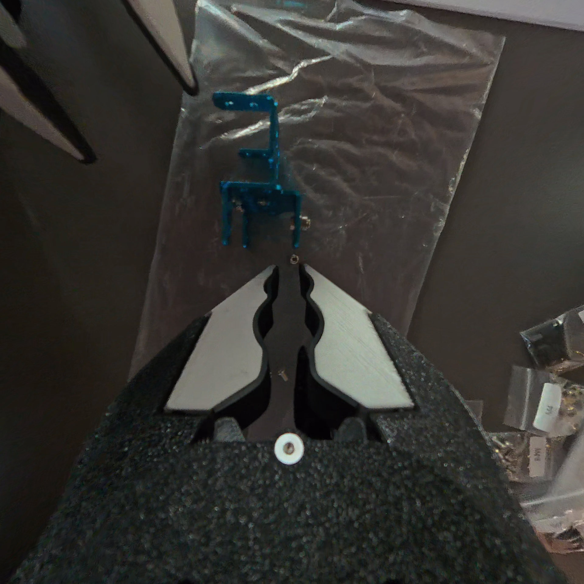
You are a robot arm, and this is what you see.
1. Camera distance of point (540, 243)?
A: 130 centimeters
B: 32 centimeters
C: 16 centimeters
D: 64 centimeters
C
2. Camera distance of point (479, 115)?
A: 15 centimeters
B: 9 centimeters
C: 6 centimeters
A
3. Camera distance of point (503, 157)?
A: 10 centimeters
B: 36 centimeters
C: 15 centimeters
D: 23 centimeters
C
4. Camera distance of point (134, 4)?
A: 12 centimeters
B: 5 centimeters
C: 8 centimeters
C
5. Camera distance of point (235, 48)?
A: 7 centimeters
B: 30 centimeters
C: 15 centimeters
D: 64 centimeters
C
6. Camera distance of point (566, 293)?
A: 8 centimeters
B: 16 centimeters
B
